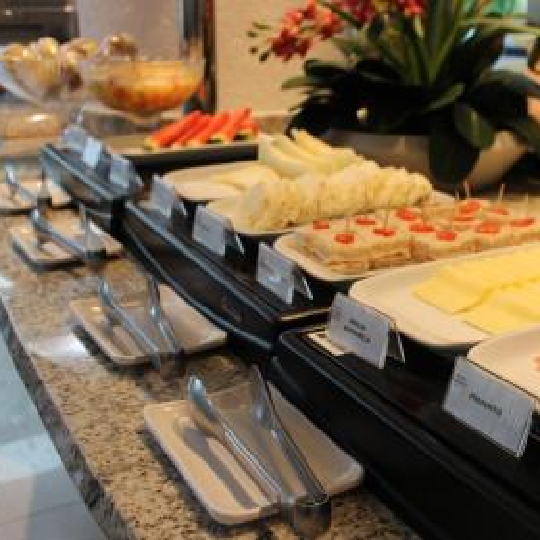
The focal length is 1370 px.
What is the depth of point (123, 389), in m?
1.394
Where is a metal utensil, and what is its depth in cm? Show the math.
Pixel: (316, 494)
Edge pixels: (250, 368), (321, 533)
Apparent size = sqrt((321 - 250)**2 + (533 - 368)**2) = 180 px
True size ~ 14.6 cm
Depth = focal length * true size / apparent size = 1370 * 14.6 / 180 = 111.1 cm
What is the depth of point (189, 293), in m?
1.593
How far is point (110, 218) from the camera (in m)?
1.891
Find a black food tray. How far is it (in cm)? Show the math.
Pixel: (218, 285)
Edge pixels: (123, 225), (308, 323)
Apparent size = sqrt((308 - 123)**2 + (323 - 225)**2) = 209 px
True size ~ 23.4 cm
Depth = focal length * true size / apparent size = 1370 * 23.4 / 209 = 153.4 cm
